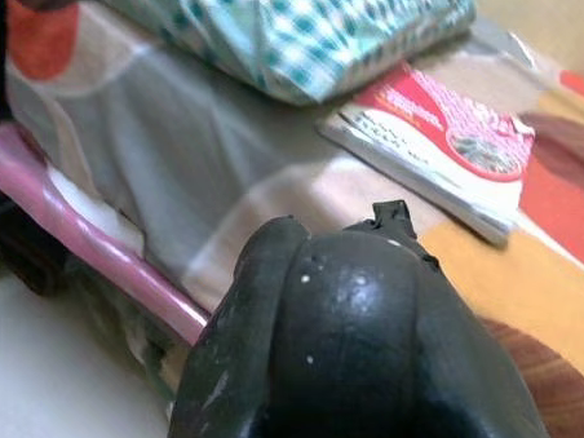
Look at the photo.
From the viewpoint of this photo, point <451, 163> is 53.7 centimetres away.
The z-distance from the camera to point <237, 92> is 48.6 centimetres.
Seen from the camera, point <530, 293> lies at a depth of 45.2 centimetres.
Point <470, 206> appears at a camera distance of 47.8 centimetres.
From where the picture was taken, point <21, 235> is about 80.9 centimetres away.
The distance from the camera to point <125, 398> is 79.0 centimetres.
